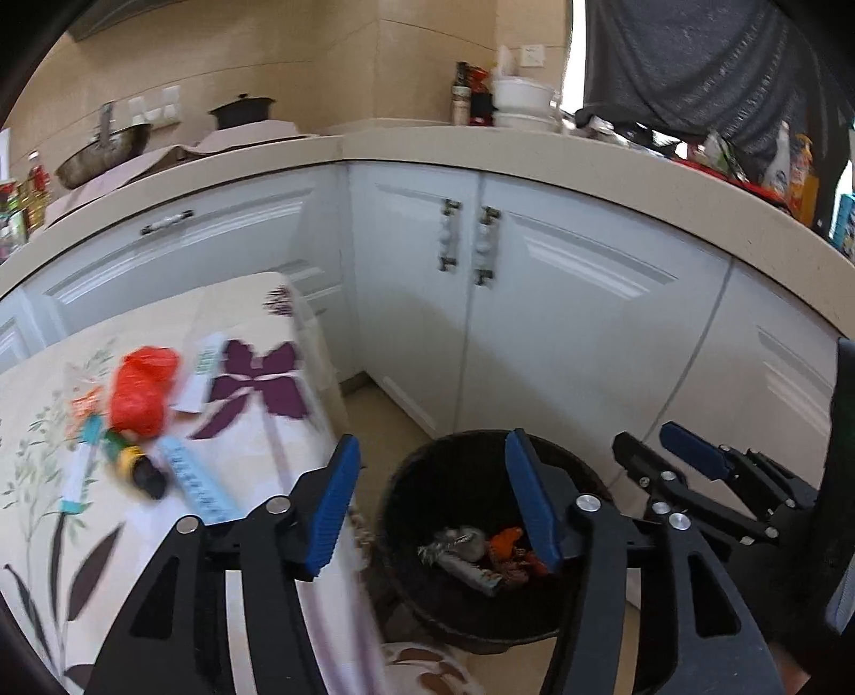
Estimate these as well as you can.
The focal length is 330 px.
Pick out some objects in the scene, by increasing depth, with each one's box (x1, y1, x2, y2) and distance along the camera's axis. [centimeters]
1. white paper card: [173, 333, 227, 414]; 18.6 cm
2. black trash bin: [377, 430, 611, 654]; 42.6 cm
3. black cooking pot: [209, 94, 275, 129]; 58.0 cm
4. white plastic container: [493, 76, 555, 117]; 62.7 cm
5. white plastic container: [493, 112, 559, 133]; 66.9 cm

